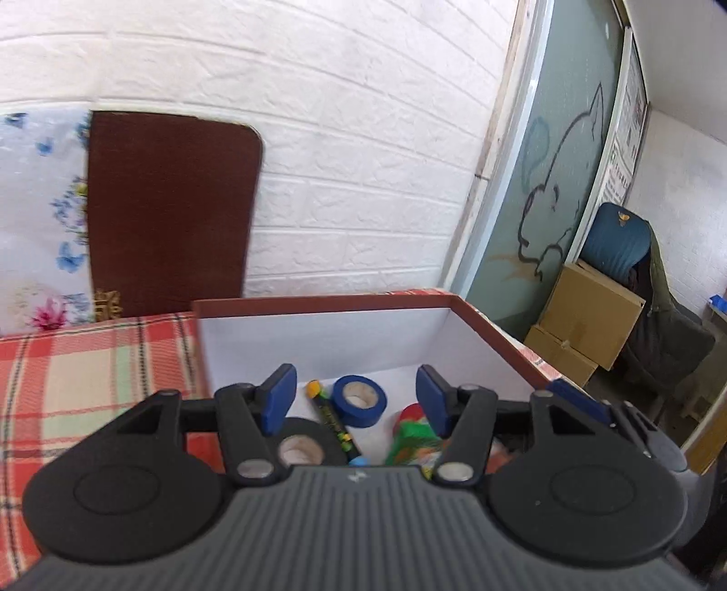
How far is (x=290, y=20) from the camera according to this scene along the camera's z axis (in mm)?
294

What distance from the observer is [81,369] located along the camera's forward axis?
23.9 cm

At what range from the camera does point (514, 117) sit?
574 mm

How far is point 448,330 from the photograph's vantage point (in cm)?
36.4

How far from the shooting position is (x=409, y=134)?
486 millimetres

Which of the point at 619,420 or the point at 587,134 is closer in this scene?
the point at 619,420

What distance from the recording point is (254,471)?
0.06m

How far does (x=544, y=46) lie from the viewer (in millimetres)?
504

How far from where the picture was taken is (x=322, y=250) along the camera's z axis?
50.2 cm

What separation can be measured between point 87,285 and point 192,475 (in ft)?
1.15

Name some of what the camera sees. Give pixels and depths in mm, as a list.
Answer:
- white brick wall [364,137]: 443 mm
- blue tape roll [359,400]: 307 mm
- black tape roll [318,432]: 257 mm

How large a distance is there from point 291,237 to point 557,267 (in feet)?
3.89

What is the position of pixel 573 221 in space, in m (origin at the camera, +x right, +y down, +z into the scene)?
(0.852, -0.285, 1.094)

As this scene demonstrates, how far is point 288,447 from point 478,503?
21.3 cm

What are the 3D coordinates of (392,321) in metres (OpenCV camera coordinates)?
(0.038, 0.025, 0.331)

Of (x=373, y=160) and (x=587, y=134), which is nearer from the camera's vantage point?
(x=373, y=160)

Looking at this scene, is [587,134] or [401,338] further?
[587,134]

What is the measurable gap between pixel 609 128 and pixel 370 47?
1.23 meters
